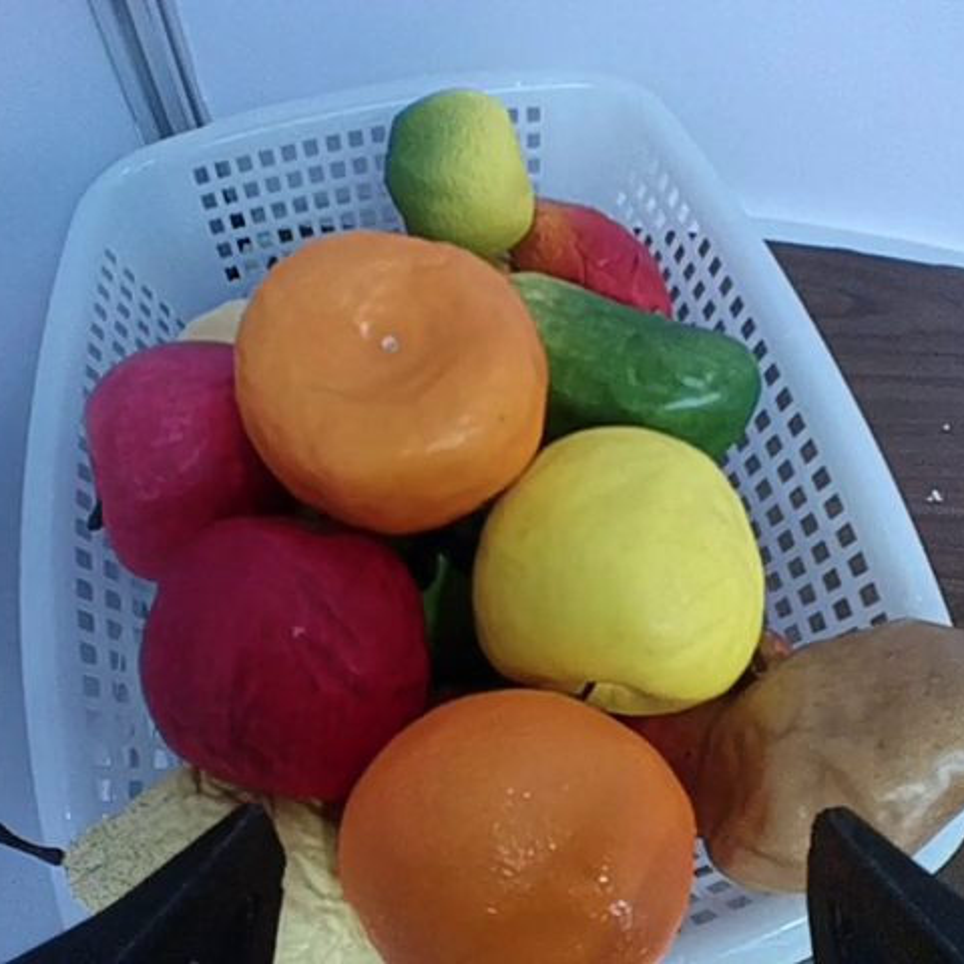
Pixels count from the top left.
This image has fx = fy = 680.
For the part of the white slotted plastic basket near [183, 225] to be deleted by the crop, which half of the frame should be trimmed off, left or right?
Left.
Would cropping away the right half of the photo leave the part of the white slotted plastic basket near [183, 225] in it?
Yes.
